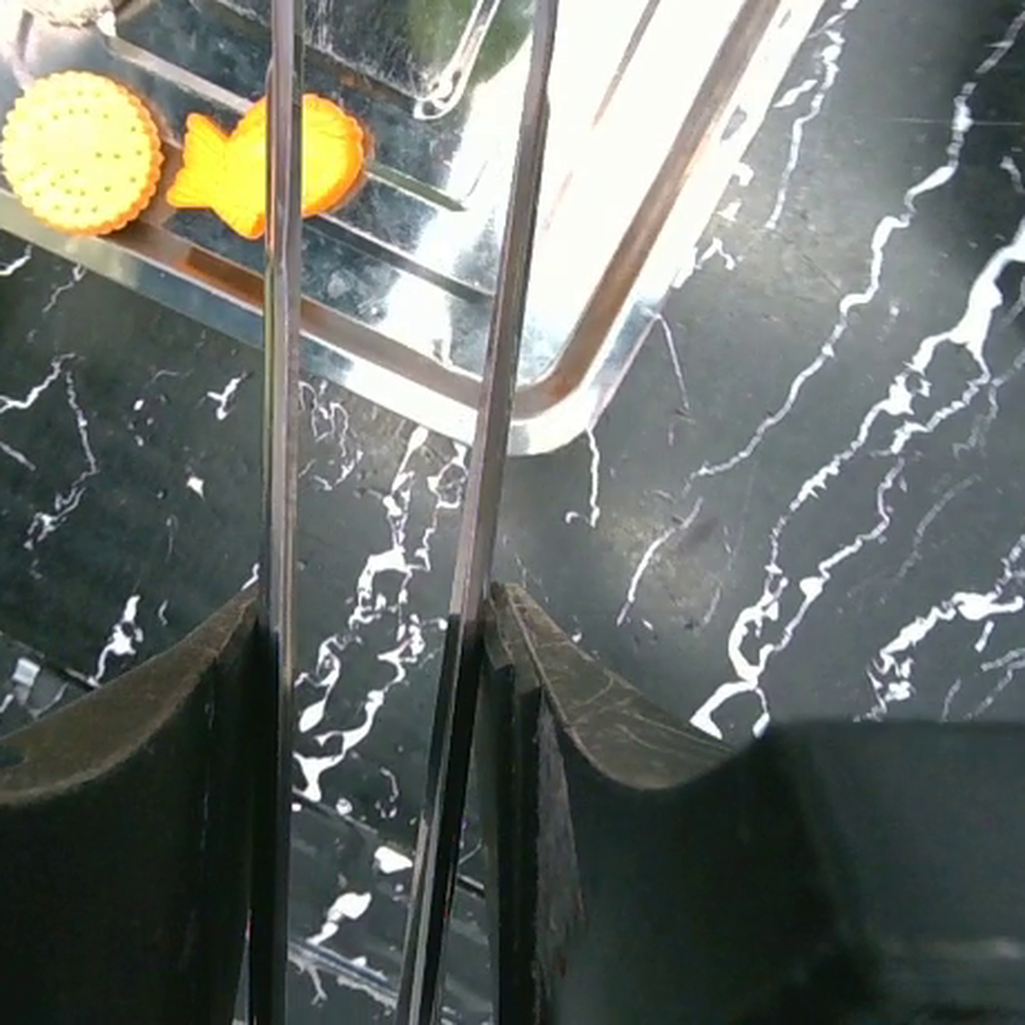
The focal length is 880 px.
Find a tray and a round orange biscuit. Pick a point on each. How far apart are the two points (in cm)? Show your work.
Tray: pixel (676, 50), depth ≈ 25.6 cm
Round orange biscuit: pixel (81, 150), depth ≈ 26.4 cm
Difference in the image plane ≈ 18.0 cm
Depth difference = 26.4 - 25.6 = 0.8 cm
Straight-line distance = √(difference in the image plane² + depth difference²) = √(18.0² + 0.8²) = 18.0 cm
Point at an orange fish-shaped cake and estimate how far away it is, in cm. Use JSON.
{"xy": [226, 166], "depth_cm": 26.4}
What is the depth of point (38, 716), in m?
0.354
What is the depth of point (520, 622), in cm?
11.7
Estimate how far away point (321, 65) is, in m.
0.267
